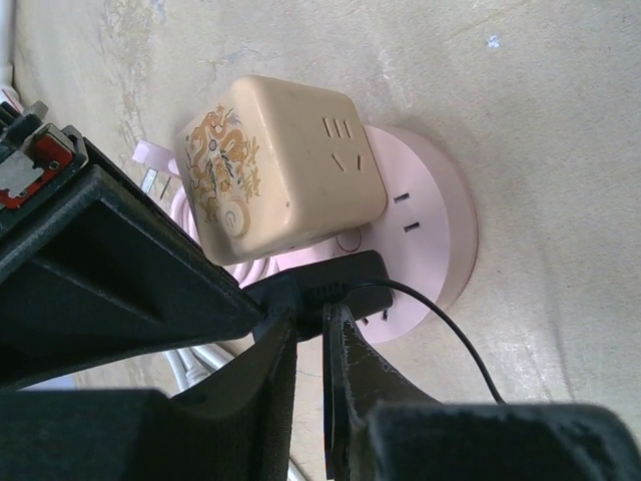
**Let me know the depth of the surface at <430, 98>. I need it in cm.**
19 centimeters

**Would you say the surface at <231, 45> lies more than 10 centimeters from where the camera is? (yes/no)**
yes

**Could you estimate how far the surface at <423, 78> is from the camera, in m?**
0.19 meters

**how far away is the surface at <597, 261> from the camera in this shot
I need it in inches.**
6 inches

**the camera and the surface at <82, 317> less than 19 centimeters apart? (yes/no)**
yes

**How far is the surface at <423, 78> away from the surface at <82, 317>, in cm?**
16 centimeters

